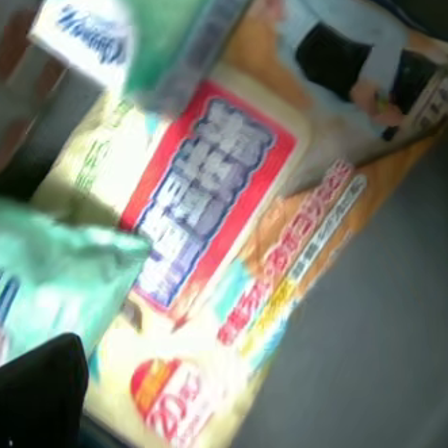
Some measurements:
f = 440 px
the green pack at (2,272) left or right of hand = left
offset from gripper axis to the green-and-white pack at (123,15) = left by 1.8 inches, up by 2.6 inches
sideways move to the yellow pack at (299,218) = right by 0.2 inches
